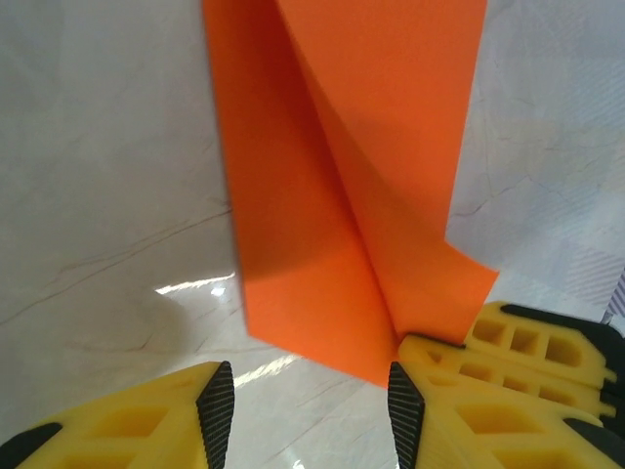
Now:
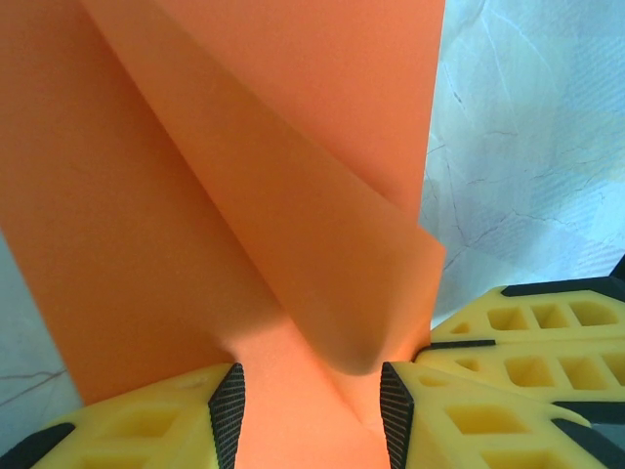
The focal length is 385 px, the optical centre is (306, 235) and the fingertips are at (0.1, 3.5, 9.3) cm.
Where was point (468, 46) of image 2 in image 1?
[505, 24]
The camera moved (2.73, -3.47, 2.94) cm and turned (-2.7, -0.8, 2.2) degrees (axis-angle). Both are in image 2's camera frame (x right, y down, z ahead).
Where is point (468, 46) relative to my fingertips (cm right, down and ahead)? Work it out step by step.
In image 1: (505, 24)
Lens distortion: small
Corrected for the turn = (505, 24) rotated by (2.7, 0.8, -2.2) degrees = (509, -10)
Disparity in y = -10 - 46 = -56 px
Pixels from centre = -10 - 235 = -245 px
Depth = (focal length * move down - pixels from centre * move ahead) / disparity = (385 * (-3.47) - (-245) * 2.94) / (-56) = (-1335.95 - (-720.3)) / (-56) = -615.65 / (-56) = 11.0 cm
Right of the camera = (x - centre x) * depth / focal length = (468 - 306) * 11.0 / 385 = 4.6 cm
Down from the camera = (y - centre y) * depth / focal length = (46 - 235) * 11.0 / 385 = -5.4 cm
From the fingertips = (right, down, depth) - fingertips = (4.6, -5.4, 11.0) - (0.1, 3.5, 9.3) = (4.5, -8.9, 1.7) cm
Is that point where the fingertips would close? no
